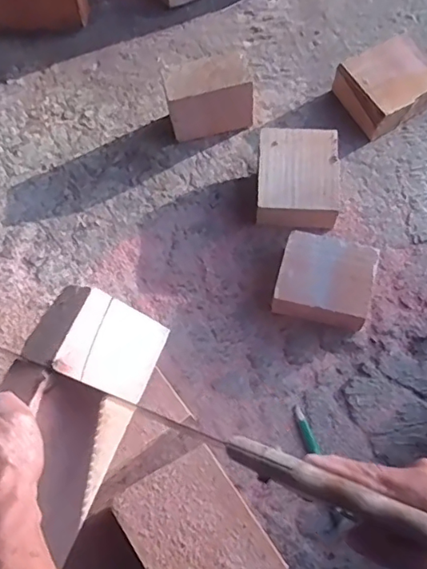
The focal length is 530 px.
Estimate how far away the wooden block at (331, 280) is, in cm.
68.8
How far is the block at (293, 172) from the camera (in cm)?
73.0
